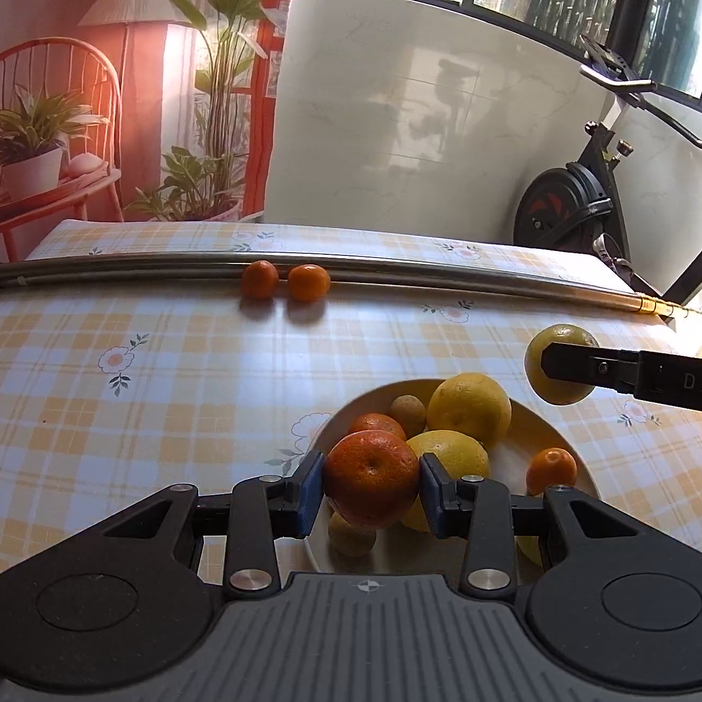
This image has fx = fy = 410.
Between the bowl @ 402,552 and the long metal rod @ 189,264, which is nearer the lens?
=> bowl
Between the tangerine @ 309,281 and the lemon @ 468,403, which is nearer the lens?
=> lemon
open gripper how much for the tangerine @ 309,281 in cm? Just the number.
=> 4.0
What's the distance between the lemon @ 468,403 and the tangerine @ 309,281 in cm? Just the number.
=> 19.4
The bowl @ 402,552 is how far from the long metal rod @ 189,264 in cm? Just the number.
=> 31.9
